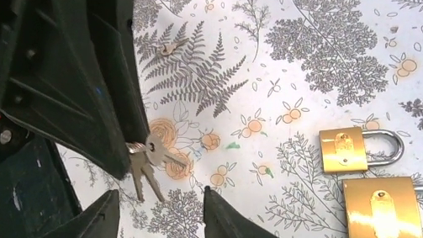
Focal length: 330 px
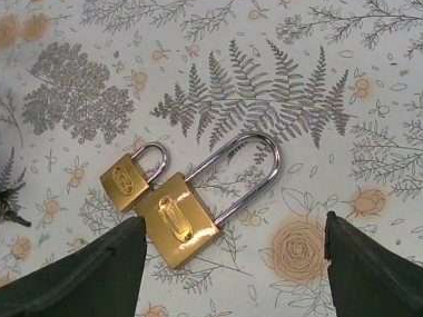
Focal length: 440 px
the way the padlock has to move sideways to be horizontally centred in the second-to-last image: left.
